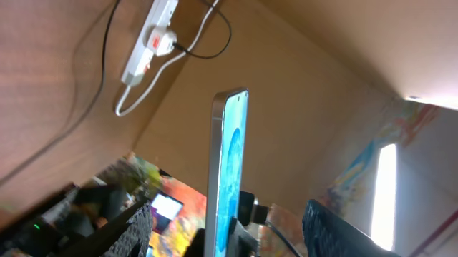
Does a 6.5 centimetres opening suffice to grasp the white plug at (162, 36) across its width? yes
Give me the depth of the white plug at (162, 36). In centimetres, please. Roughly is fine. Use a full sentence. From the viewpoint of this photo, the white plug at (162, 36) is 44 centimetres away.
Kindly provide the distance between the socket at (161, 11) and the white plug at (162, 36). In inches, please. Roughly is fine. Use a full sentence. The 3D distance between the socket at (161, 11) and the white plug at (162, 36) comes to 2 inches.
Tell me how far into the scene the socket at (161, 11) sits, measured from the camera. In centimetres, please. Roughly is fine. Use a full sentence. From where the picture was taken, the socket at (161, 11) is about 43 centimetres away.
